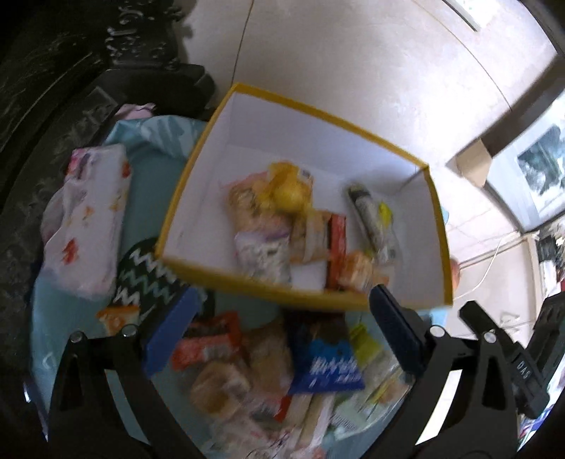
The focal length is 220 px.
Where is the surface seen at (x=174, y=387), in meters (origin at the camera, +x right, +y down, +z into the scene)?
(-0.123, 0.187, 0.176)

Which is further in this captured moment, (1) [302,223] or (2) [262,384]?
(1) [302,223]

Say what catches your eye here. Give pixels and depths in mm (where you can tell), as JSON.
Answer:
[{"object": "blue packet", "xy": [328, 367], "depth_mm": 181}, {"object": "white flowered tissue pack", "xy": [88, 219]}, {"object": "yellow box", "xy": [320, 112], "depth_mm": 251}, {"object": "clear tube-like pack", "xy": [371, 219]}]

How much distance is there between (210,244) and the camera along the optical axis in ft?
0.840

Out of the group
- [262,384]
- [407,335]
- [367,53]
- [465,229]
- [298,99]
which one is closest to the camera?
[407,335]

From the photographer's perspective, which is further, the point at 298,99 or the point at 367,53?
the point at 298,99

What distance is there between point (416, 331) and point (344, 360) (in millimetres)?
170

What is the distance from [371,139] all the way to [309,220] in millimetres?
146

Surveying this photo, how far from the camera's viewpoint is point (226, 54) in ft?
0.840

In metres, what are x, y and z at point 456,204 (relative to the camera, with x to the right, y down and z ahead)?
(0.511, -0.060, 0.481)

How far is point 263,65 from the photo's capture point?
273 mm

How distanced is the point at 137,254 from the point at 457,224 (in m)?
0.848

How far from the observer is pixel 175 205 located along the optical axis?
5.81 inches

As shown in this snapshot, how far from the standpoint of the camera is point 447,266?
0.222 m

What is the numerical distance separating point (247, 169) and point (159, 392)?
0.327m

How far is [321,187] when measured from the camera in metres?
0.341

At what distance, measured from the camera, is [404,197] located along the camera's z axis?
33.8 centimetres

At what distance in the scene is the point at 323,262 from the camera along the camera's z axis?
0.958ft
